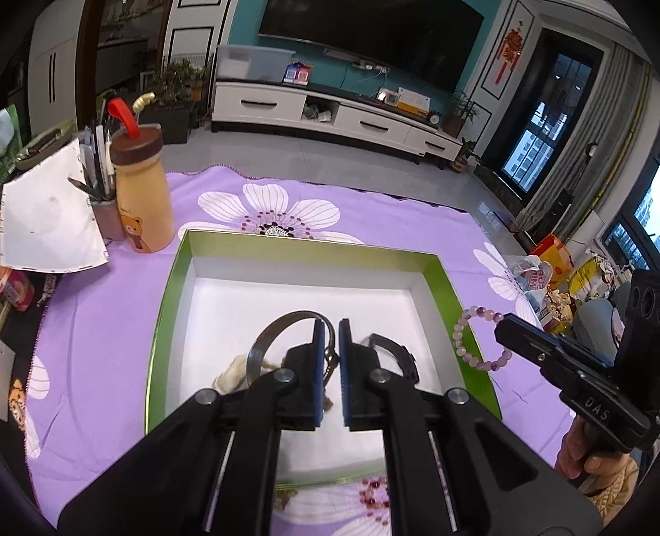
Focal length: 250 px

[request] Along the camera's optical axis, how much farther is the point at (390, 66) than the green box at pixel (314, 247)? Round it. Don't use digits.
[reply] One hundred twenty-five centimetres.
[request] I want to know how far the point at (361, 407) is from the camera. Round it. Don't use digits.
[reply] Seven centimetres.
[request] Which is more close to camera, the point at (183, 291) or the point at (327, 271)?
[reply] The point at (183, 291).
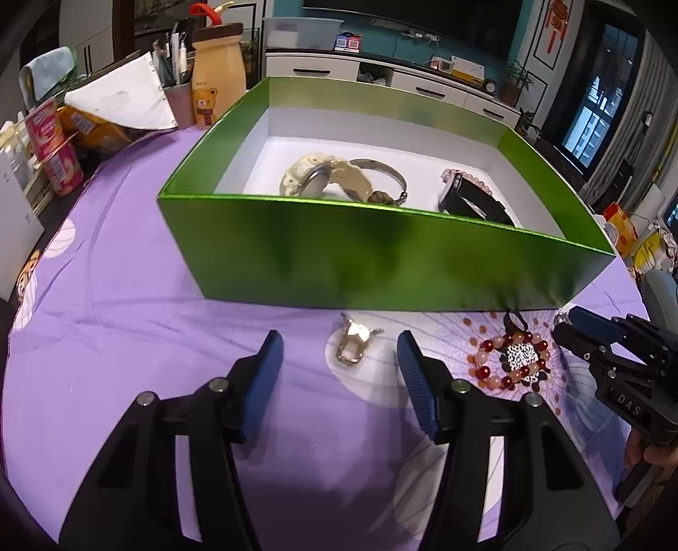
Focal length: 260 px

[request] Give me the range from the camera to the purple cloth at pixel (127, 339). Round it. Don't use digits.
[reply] Eleven centimetres.
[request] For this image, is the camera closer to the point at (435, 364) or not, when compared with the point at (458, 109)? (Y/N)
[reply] Y.
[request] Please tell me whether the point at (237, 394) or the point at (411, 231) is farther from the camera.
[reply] The point at (411, 231).
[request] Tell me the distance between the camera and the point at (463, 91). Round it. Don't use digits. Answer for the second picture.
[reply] One hundred forty-three centimetres.
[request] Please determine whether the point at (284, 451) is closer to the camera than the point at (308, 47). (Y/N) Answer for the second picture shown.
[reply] Y.
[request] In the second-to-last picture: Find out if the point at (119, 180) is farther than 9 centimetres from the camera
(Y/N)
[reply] Y.
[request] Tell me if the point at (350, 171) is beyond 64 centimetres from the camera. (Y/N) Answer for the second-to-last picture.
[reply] Y.
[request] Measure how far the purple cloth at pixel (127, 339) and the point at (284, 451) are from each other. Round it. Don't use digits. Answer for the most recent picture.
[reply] Eleven centimetres.
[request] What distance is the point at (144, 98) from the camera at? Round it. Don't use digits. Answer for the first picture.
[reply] Eighteen centimetres.
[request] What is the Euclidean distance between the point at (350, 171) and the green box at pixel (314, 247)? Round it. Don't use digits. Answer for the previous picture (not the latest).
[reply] One hundred forty-two centimetres.
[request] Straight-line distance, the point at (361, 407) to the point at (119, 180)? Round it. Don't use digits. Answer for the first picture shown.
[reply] Twenty-nine centimetres.
